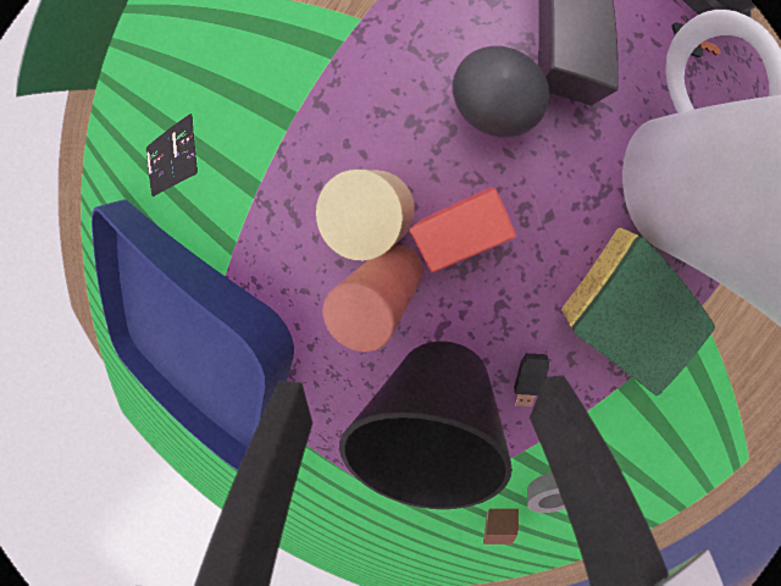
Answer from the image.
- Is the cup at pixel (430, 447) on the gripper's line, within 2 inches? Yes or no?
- no
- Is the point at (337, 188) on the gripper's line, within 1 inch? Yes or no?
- no
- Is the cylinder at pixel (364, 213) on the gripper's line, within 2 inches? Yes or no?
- no
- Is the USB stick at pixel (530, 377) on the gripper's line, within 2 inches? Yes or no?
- no
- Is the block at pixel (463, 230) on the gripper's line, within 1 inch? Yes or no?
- no
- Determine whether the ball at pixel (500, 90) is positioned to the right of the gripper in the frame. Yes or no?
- yes
